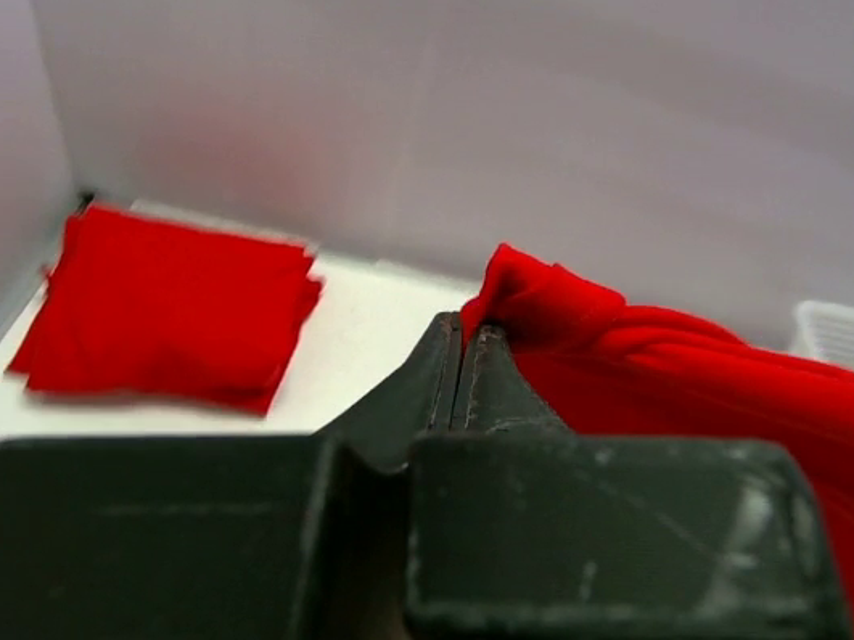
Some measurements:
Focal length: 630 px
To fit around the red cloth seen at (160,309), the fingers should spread 241 mm.
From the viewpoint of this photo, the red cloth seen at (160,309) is 607 mm away.
